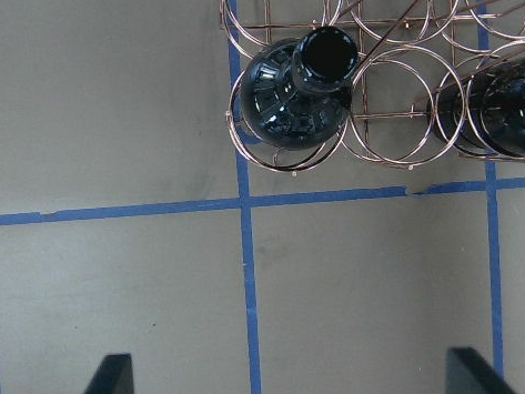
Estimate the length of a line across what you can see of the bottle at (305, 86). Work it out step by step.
True span: about 6.9 cm
Edge pixels: (243, 77), (350, 94)
Span in the image = sqrt((350 - 243)^2 + (94 - 77)^2) = 108 px
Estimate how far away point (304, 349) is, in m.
0.488
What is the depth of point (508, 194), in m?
0.491
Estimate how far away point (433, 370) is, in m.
0.494
